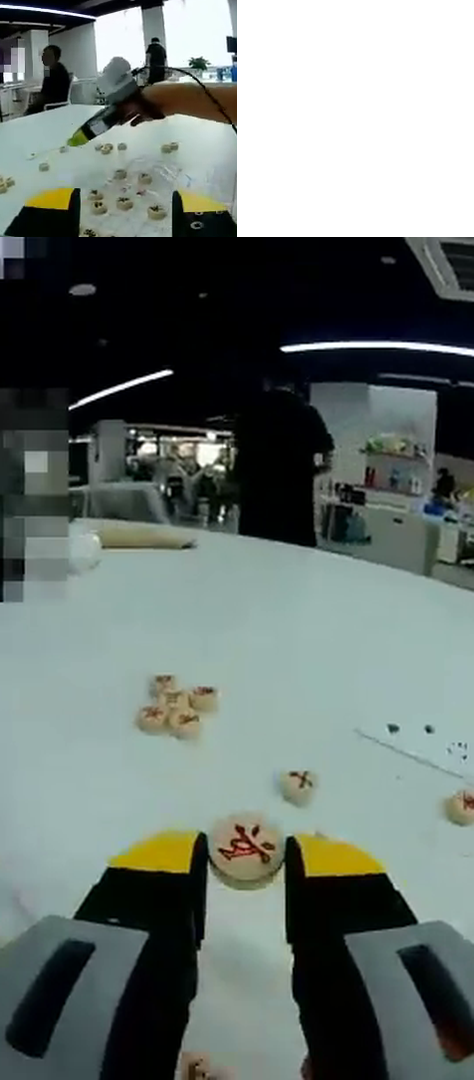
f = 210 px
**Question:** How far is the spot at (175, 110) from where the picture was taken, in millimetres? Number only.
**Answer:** 401

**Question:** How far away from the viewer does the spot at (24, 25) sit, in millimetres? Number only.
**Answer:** 5453

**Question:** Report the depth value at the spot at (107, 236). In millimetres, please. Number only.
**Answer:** 272

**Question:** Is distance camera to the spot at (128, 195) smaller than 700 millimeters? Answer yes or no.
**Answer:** Yes

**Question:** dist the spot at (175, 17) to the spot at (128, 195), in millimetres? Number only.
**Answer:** 5072

